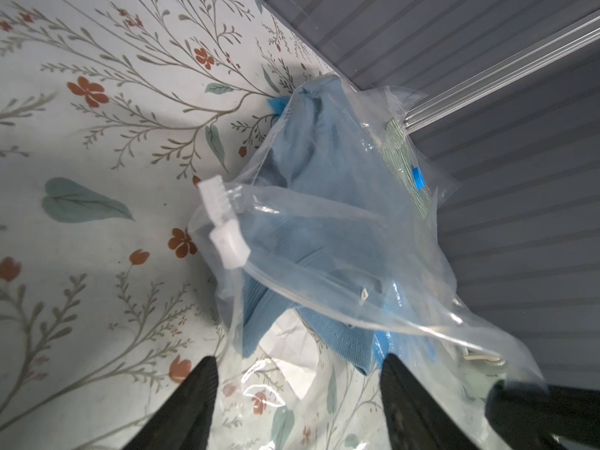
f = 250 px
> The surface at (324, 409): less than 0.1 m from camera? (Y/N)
N
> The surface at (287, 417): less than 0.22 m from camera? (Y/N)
Y
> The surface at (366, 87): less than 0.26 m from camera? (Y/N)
N
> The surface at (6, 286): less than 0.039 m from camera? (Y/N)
N
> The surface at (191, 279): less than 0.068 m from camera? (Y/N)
N
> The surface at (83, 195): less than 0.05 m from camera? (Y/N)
N
